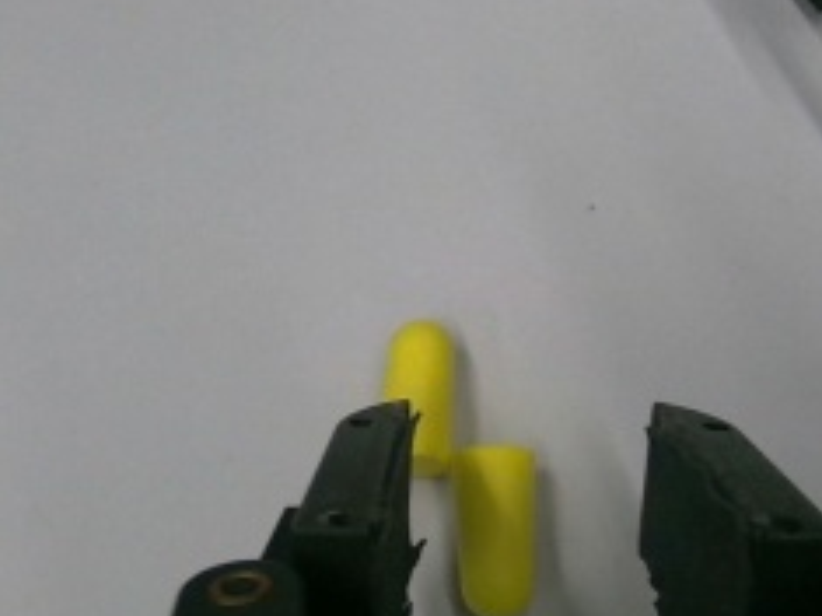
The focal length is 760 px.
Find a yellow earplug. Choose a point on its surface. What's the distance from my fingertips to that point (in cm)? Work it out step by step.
Where the fingertips would meet: at (513, 450), depth: about 11.2 cm
Yellow earplug: at (494, 467), depth: about 11.0 cm
Ahead = object depth - fingertip depth = 11.0 - 11.2 = -0.2 cm
Right of the fingertips: about -0.3 cm
Down from the fingertips: about 0.2 cm
Straight-line distance = sqrt(ahead^2 + right^2 + down^2) = sqrt((-0.2)^2 + (-0.3)^2 + 0.2^2) = 0.4 cm
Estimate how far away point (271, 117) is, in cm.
15.1
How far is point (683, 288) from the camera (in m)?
0.127
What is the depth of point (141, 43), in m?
0.162
